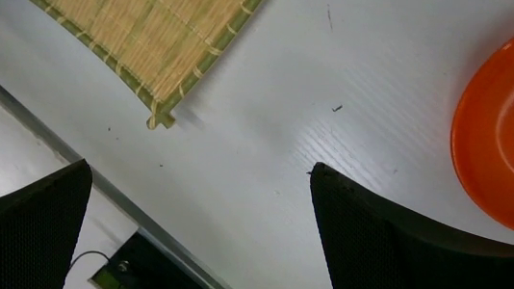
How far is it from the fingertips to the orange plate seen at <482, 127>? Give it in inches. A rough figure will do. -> 7 inches
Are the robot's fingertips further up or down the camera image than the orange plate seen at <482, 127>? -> down
